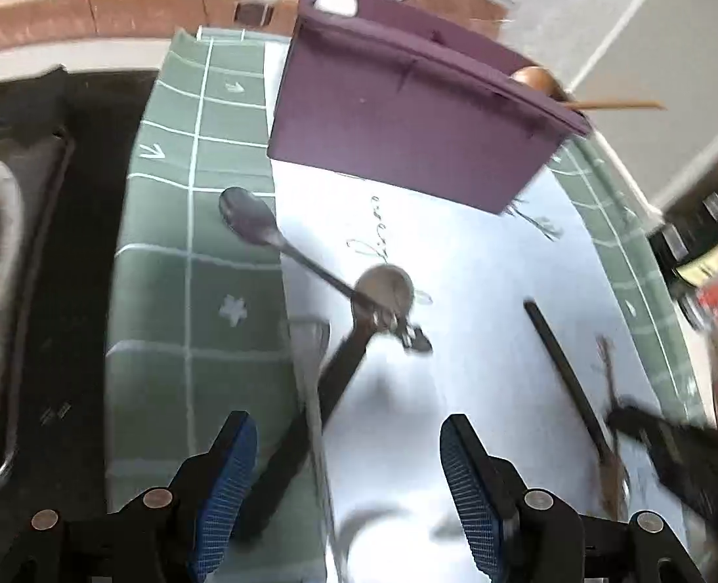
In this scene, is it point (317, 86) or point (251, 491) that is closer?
point (251, 491)

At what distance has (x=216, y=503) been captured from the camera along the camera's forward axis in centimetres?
7.5

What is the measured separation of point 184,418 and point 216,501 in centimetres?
8.0

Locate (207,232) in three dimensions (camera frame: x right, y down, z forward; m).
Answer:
(-0.077, -0.031, 0.193)

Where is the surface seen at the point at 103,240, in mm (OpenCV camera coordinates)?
(-124, -27, 168)

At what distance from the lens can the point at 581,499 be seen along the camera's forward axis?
0.195m

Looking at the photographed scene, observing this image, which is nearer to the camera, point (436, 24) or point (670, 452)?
point (670, 452)

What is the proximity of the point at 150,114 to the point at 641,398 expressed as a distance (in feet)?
1.362

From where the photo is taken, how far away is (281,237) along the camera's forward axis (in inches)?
8.43

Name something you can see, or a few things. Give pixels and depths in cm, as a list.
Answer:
- black-handled ladle [344,354]: 19.1 cm
- green-and-white mat [187,277]: 17.5 cm
- metal spoon [252,224]: 20.9 cm
- holder [409,118]: 22.0 cm

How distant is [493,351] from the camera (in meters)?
0.228

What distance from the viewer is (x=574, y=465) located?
206 millimetres

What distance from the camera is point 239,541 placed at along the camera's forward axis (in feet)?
0.423

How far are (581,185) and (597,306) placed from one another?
16.9 cm

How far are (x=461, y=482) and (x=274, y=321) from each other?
12.1 cm

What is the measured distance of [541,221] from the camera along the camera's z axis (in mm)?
321

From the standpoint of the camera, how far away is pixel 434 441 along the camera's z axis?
0.603ft

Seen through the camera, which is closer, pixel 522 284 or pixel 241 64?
pixel 522 284
